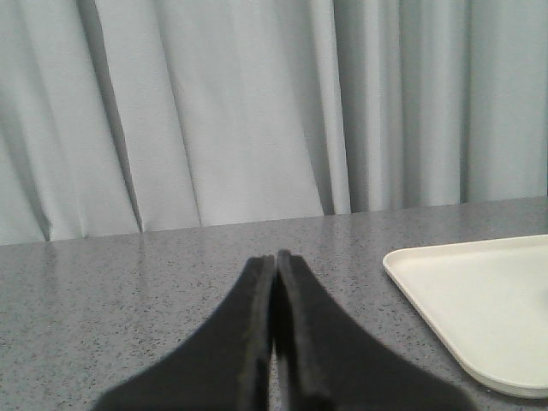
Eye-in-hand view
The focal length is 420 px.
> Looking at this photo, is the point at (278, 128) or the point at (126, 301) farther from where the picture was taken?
the point at (278, 128)
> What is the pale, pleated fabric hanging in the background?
A curtain
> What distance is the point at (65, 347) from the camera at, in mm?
~345 millimeters
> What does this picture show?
A speckled grey surface with a cream-coloured tray at the right, pale curtains behind it, and dark gripper fingers at the bottom.
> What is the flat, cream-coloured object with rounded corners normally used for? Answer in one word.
Serving
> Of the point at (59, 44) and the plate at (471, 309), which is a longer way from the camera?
the point at (59, 44)
